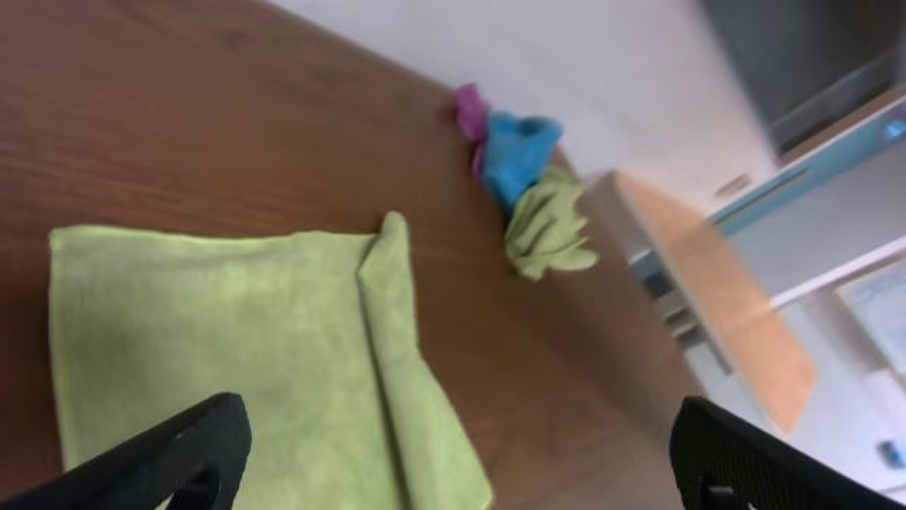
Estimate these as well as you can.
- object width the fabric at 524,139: 9.2 cm
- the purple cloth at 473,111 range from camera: 74.4 cm
